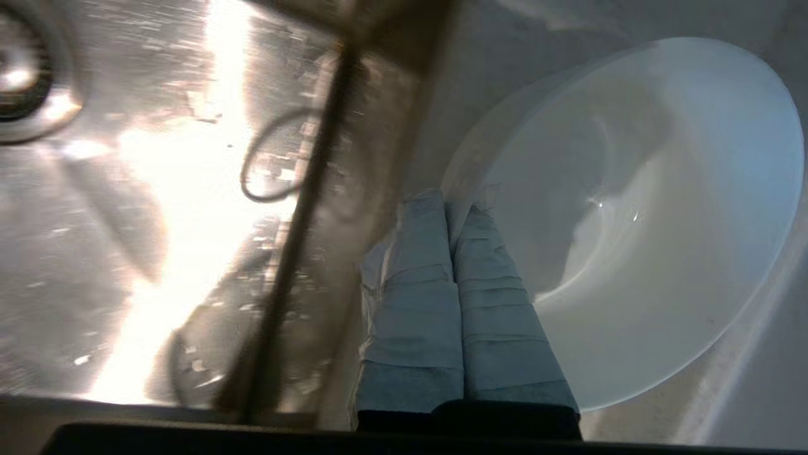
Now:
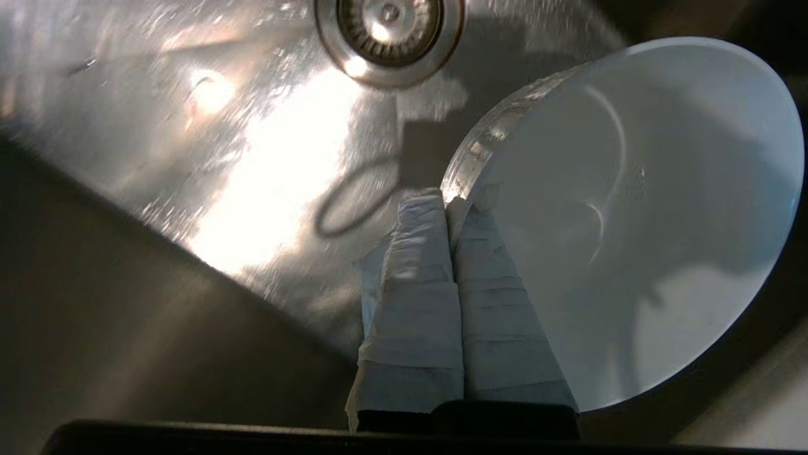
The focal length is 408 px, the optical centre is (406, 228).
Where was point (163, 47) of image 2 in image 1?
out of view
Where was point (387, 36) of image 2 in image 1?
out of view
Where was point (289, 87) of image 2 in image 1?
out of view
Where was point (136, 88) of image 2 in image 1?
out of view
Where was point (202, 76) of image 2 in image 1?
out of view
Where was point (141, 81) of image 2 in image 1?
out of view
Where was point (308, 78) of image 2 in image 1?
out of view
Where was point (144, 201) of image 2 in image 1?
out of view
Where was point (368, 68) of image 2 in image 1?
out of view
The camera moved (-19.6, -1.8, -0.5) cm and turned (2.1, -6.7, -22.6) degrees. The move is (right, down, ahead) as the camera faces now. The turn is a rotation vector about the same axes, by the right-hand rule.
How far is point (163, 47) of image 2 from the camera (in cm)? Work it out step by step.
In image 1: out of view, so can't triangulate
Depth by eye ≈ 31.9 cm
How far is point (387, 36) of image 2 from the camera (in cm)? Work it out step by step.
In image 1: out of view, so can't triangulate
Depth by eye ≈ 32.1 cm
